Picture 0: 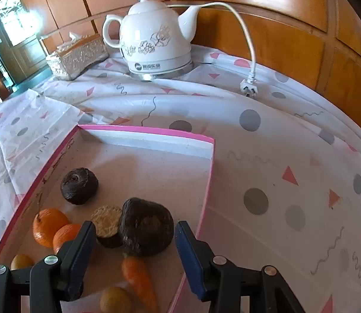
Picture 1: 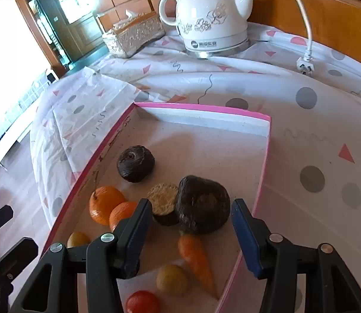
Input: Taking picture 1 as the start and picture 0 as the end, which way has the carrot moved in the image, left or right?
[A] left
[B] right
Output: [A]
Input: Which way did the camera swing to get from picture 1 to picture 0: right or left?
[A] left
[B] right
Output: [B]
